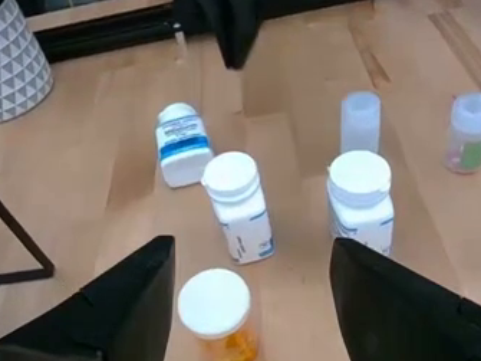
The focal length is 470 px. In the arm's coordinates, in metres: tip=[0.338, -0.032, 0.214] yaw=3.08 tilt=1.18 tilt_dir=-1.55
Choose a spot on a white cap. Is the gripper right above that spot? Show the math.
White cap: at (214, 296)
Where the gripper would land: below the picture
Offset right in the picture ≈ -0.040 m
Offset up in the picture ≈ 0.096 m
Picture right, in the arm's axes = (cos(yaw), sin(yaw)) = (cos(3.08), sin(3.08)) = (-0.998, 0.062)
Picture up, in the arm's axes = (-sin(yaw), cos(yaw)) = (-0.062, -0.998)
Move = offset right * picture right + offset up * picture up = -0.040 * (-0.998, 0.062) + 0.096 * (-0.062, -0.998) = (0.034, -0.098) m
Goal = tip + move = (0.338, -0.032) + (0.034, -0.098) = (0.372, -0.130) m
Distance to move = sqrt(0.034^2 + (-0.098)^2) = 0.104 m
Lined up (within 0.02 m)? 0.104 >= 0.02, so no
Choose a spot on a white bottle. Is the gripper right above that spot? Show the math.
White bottle: at (230, 174)
Where the gripper would land: below the picture
Offset right in the picture ≈ -0.025 m
Offset up in the picture ≈ 0.179 m
Picture right, in the arm's axes = (cos(yaw), sin(yaw)) = (cos(3.08), sin(3.08)) = (-0.998, 0.062)
Picture up, in the arm's axes = (-sin(yaw), cos(yaw)) = (-0.062, -0.998)
Move = offset right * picture right + offset up * picture up = -0.025 * (-0.998, 0.062) + 0.179 * (-0.062, -0.998) = (0.014, -0.180) m
Goal = tip + move = (0.338, -0.032) + (0.014, -0.180) = (0.352, -0.212) m
Distance to move = sqrt(0.014^2 + (-0.180)^2) = 0.181 m
Lined up (within 0.02 m)? 0.181 >= 0.02, so no
